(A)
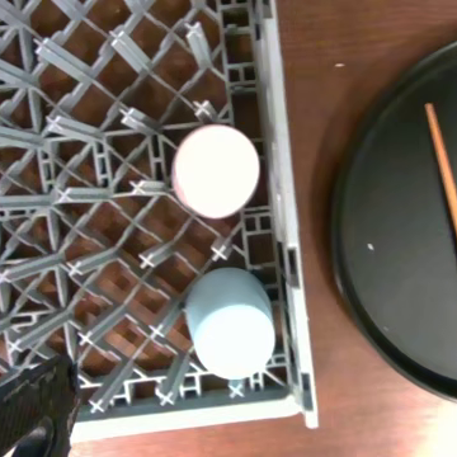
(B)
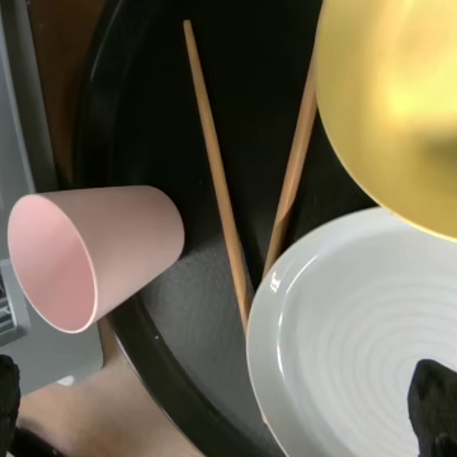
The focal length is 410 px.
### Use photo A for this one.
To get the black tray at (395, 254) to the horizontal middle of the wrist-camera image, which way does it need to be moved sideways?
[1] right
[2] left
2

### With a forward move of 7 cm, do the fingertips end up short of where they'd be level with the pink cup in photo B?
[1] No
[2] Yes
2

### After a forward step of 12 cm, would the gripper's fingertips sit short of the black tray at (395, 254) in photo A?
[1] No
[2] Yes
2

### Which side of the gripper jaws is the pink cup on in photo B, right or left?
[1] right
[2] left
2

